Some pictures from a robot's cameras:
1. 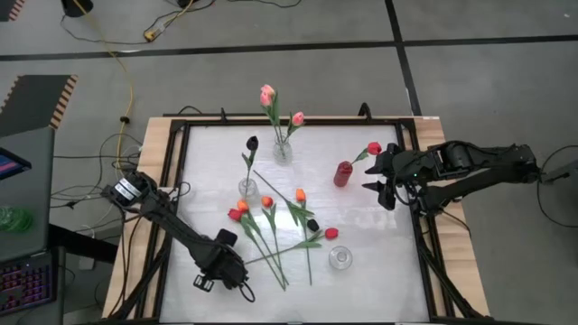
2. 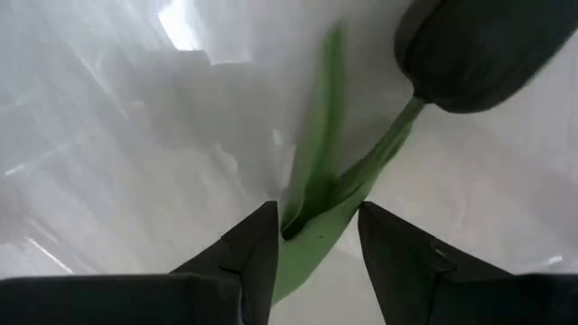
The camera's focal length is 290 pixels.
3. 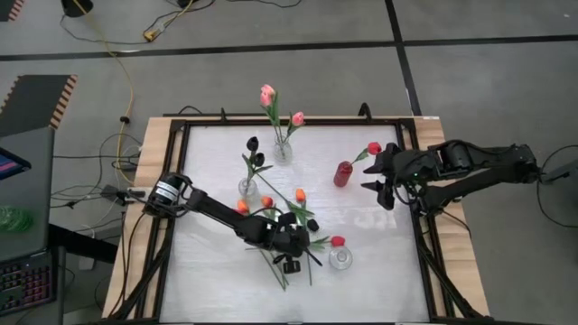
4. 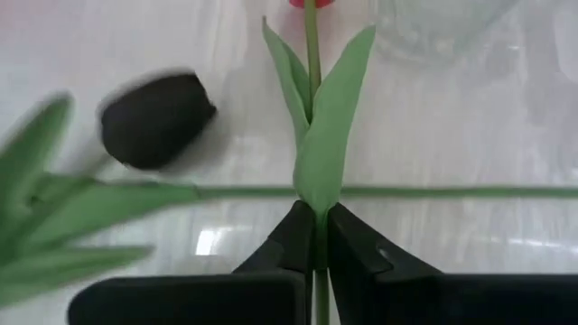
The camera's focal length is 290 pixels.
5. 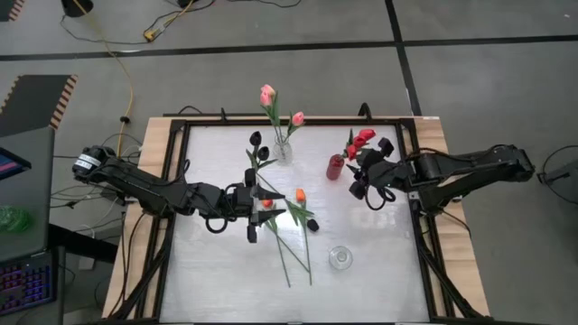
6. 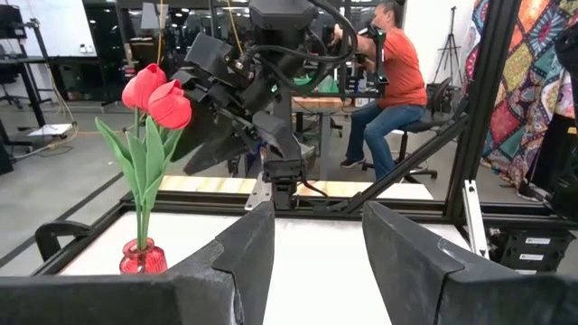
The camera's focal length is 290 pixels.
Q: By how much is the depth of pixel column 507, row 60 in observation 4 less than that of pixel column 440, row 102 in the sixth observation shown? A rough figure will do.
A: 344 cm
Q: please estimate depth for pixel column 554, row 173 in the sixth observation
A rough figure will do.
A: About 217 cm
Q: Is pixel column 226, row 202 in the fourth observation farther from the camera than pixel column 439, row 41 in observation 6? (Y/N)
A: N
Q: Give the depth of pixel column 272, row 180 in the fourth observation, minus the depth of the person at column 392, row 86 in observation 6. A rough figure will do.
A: -192 cm
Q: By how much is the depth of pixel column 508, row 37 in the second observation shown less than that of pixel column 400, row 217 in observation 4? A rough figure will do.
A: 5 cm
